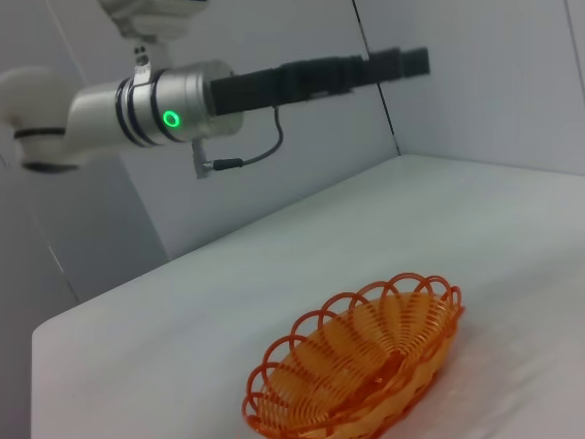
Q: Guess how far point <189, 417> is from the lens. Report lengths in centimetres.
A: about 49.5 centimetres
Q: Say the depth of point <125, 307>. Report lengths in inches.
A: about 31.0 inches
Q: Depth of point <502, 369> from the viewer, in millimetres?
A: about 410 millimetres
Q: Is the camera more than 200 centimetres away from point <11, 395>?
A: no
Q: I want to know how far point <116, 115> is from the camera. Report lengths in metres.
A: about 0.475 metres
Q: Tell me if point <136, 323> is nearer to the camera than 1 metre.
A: yes
